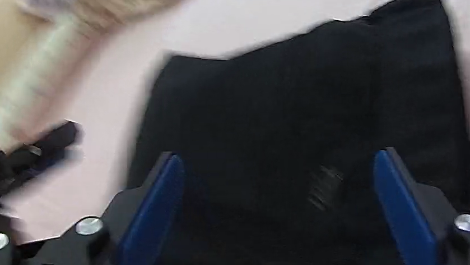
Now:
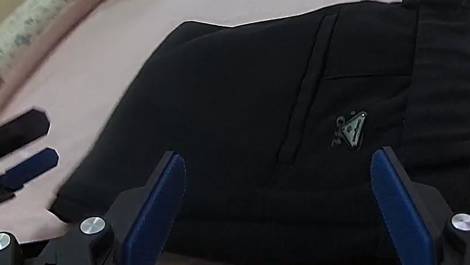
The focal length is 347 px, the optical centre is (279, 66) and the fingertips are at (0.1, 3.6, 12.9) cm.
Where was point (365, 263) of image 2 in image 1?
out of view
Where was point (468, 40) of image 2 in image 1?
[443, 46]
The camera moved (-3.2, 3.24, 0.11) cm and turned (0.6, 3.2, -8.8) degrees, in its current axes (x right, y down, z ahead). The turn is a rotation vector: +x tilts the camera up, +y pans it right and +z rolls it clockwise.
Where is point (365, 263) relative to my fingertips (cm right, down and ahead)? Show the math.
In image 1: out of view, so can't triangulate
Depth ≈ 13.8 cm
Right of the camera ≈ 4.0 cm
Down from the camera ≈ 9.1 cm
From the fingertips = (right, down, depth) − fingertips = (4.0, 9.1, 13.8) − (0.1, 3.6, 12.9) = (3.9, 5.5, 0.9) cm
Between the fingers? no
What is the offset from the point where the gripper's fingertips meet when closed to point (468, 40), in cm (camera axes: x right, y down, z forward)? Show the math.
In image 1: (443, 46)
Lens distortion: too large to triangulate
Depth ≈ 19.7 cm
Right of the camera ≈ 12.0 cm
Down from the camera ≈ -1.7 cm
From the fingertips = (right, down, depth) − fingertips = (12.0, -1.7, 19.7) − (0.1, 3.6, 12.9) = (11.9, -5.3, 6.8) cm
Between the fingers? no
